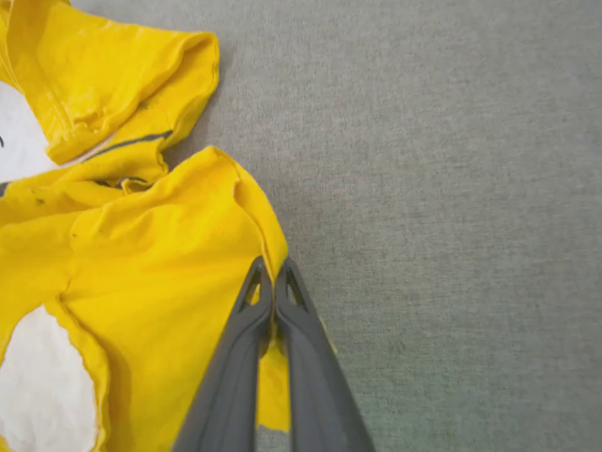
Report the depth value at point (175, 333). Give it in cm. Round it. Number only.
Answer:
12
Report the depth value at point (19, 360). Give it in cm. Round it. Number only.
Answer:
13
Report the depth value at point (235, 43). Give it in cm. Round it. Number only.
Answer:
19
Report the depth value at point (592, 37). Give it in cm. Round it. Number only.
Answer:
16
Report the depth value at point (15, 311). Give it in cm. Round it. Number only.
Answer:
14
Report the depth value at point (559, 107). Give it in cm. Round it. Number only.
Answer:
15
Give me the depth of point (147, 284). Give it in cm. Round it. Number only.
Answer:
13
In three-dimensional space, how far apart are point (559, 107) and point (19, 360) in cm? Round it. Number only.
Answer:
28
